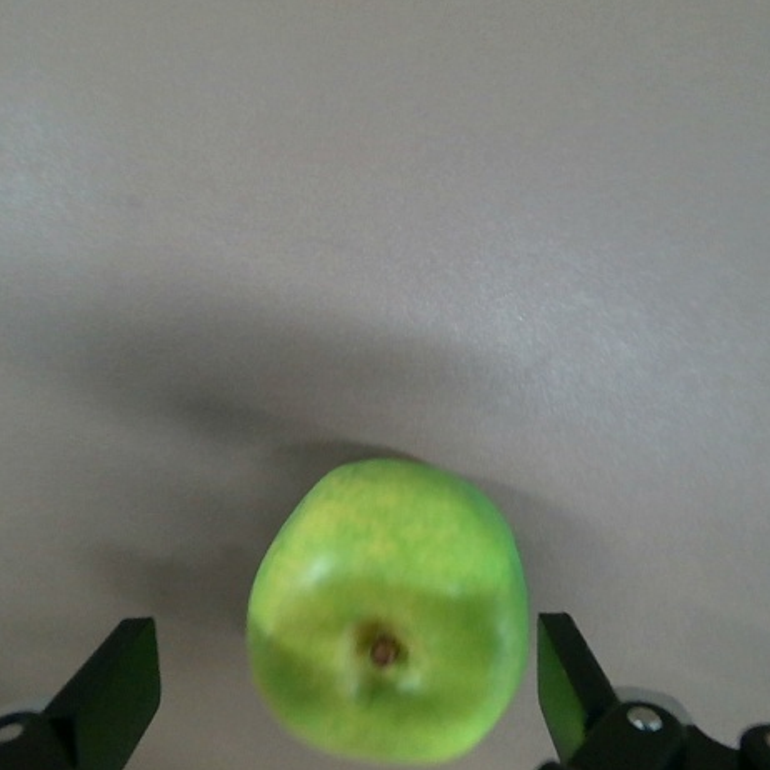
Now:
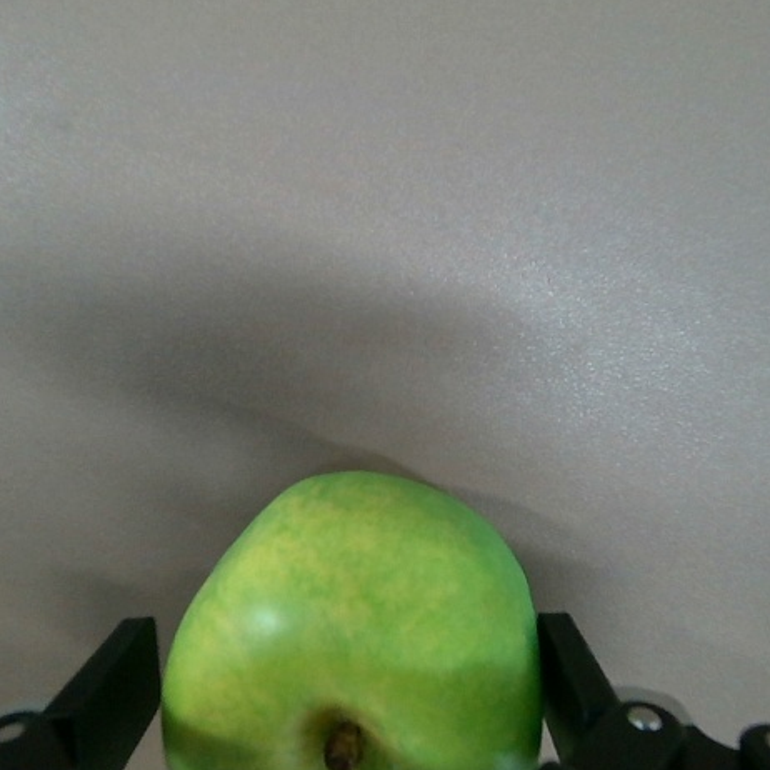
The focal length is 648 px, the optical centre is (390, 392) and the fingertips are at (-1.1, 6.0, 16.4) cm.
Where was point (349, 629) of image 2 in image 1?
[383, 559]
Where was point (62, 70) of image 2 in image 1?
[134, 162]
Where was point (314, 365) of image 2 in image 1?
[334, 383]
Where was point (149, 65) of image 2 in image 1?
[201, 155]
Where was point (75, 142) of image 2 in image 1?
[145, 216]
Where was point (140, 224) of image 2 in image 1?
[196, 277]
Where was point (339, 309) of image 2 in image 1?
[355, 338]
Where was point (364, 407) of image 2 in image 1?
[375, 412]
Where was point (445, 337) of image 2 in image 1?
[440, 355]
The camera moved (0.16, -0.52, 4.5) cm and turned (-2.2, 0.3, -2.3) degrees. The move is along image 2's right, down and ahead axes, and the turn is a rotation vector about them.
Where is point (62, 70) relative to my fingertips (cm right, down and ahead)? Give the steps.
Same point in image 1: (134, 162)
Lens distortion: small
Corrected for the turn = (134, 162) rotated by (2.2, -0.3, 2.3) degrees = (136, 123)
Shift in x = 136 − 62 = 74 px
Pixels from centre = 136 − 390 = -254 px
Depth = (focal length × move right − pixels from centre × move ahead) ÷ shift = (648 × 0.16 − (-254) × 4.5) ÷ 74 = (103.68 − (-1143)) ÷ 74 = 1246.68 ÷ 74 = 16.8 cm
Right of the camera ≈ -8.6 cm
Down from the camera ≈ -8.5 cm
Offset = (right, down, depth) − fingertips = (-8.6, -8.5, 16.8) − (-1.1, 6.0, 16.4) = (-7.5, -14.5, 0.4) cm
Would the fingertips close on that exact spot? no
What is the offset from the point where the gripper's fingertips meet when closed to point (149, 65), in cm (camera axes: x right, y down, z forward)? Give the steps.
Same point in image 1: (201, 155)
Lens distortion: small
Corrected for the turn = (201, 155) rotated by (2.2, -0.3, 2.3) degrees = (205, 118)
Shift in x = 205 − 149 = 56 px
Pixels from centre = 205 − 390 = -185 px
Depth = (focal length × move right − pixels from centre × move ahead) ÷ shift = (648 × 0.16 − (-185) × 4.5) ÷ 56 = (103.68 − (-832.5)) ÷ 56 = 936.18 ÷ 56 = 16.7 cm
Right of the camera = (x − centre x) × depth ÷ focal length = (149 − 390) × 16.7 ÷ 648 = -6.2 cm
Down from the camera = (y − centre y) × depth ÷ focal length = (65 − 392) × 16.7 ÷ 648 = -8.4 cm
Offset = (right, down, depth) − fingertips = (-6.2, -8.4, 16.7) − (-1.1, 6.0, 16.4) = (-5.1, -14.4, 0.3) cm
Would the fingertips close on that exact spot? no
